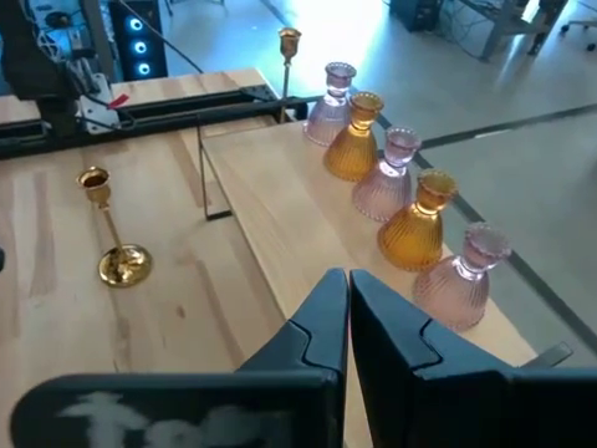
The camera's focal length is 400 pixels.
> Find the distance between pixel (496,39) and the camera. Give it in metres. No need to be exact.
2.95 metres
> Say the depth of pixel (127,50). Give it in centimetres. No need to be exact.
211 centimetres
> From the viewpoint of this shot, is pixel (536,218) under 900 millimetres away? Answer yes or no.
no
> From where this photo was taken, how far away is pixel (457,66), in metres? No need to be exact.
2.93 metres
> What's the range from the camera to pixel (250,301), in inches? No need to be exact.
21 inches
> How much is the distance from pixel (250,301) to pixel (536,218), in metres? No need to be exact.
1.86 metres
